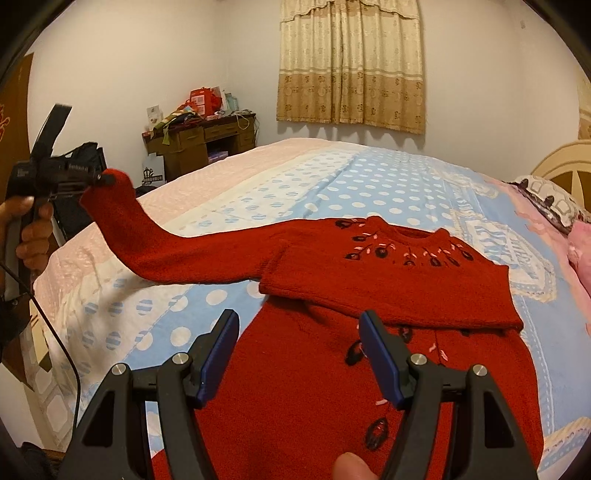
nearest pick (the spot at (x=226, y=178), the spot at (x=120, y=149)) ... the spot at (x=226, y=178)
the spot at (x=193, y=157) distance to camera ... 6 feet
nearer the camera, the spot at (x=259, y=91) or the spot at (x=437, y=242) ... the spot at (x=437, y=242)
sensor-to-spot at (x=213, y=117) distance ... 6 feet
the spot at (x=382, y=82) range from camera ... 5 feet
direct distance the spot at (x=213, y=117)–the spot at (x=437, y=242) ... 7 feet
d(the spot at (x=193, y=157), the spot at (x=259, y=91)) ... 4 feet
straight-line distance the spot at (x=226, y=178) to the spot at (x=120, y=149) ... 6 feet
